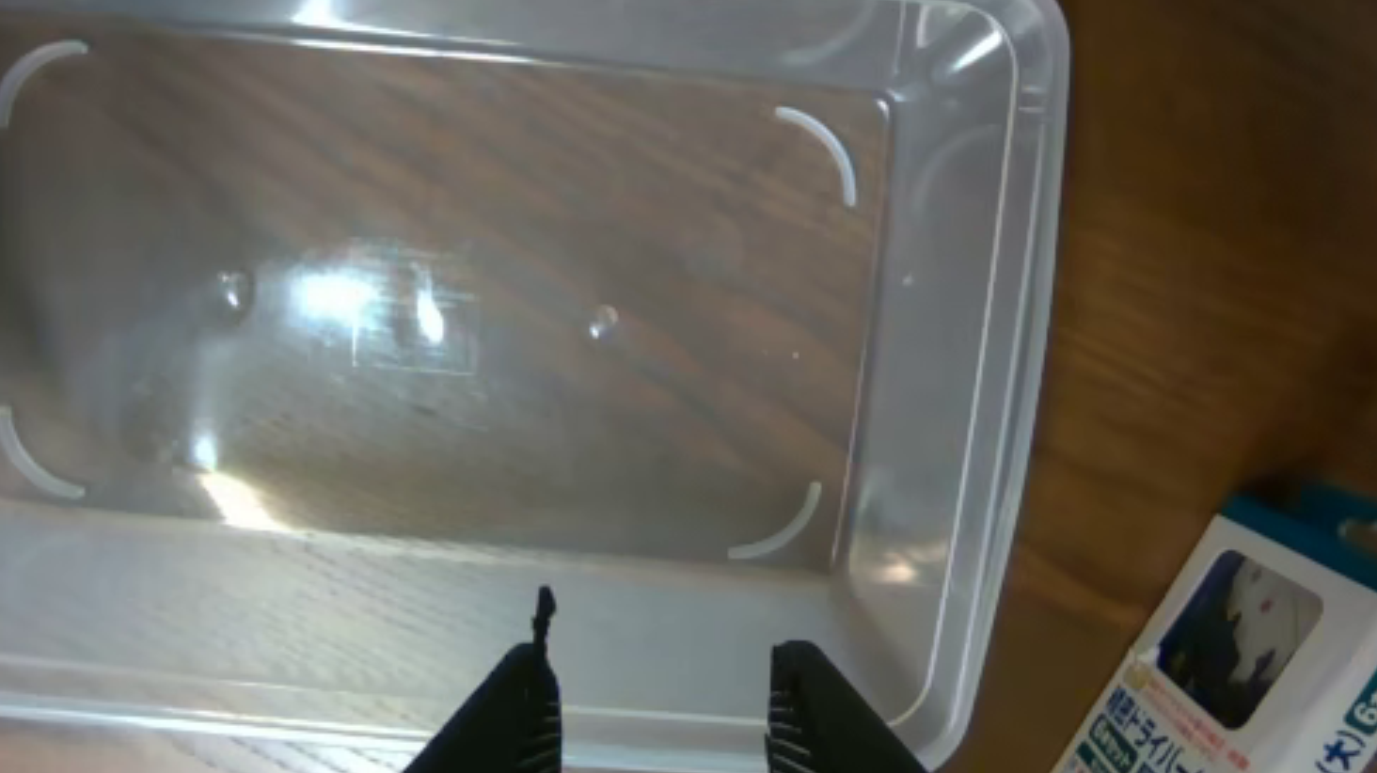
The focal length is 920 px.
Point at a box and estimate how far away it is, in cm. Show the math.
Location: (1324, 596)
Edge pixels: (1148, 622), (1366, 767)
Span in pixels = sqrt((1366 - 1148)^2 + (767 - 622)^2) = 262 px
Physical span: about 7.4 cm
Distance from the camera = focal length * physical span / span in pixels = 920 * 7.4 / 262 = 26.0 cm
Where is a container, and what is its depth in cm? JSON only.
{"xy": [407, 258], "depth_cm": 29.3}
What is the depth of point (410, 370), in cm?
29.8
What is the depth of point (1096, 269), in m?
0.29
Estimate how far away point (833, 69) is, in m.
0.28
